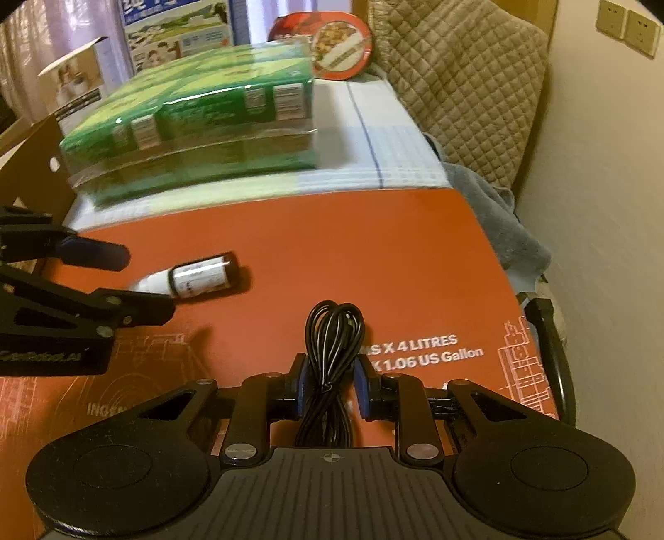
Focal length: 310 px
distance camera the point at [389, 406]
No need to be exact. Answer in a sentence.
Answer:
The distance between the lens and the point at [389, 406] is 96 mm.
Camera distance of the point at [362, 368]? No need to be exact. Answer in a sentence.
Answer:
From the lens, the point at [362, 368] is about 117 mm away.
From where this photo was taken, how far away is the point at [213, 85]? No need to be exact. Answer in a sentence.
Answer:
As far as I can tell, the point at [213, 85] is 214 mm from the camera.
Tell me how far into the scene the point at [481, 394] sits, measured from the camera. No need to be exact. Answer in a sentence.
Answer:
The depth of the point at [481, 394] is 80 mm.
Say the depth of the point at [282, 118]. No need to be exact. Answer in a sentence.
Answer:
As far as I can tell, the point at [282, 118] is 232 mm from the camera.
What's the distance between the point at [282, 118] and the point at [213, 85]? No need to be exact. Answer in a sentence.
Answer:
The point at [282, 118] and the point at [213, 85] sit about 72 mm from each other.
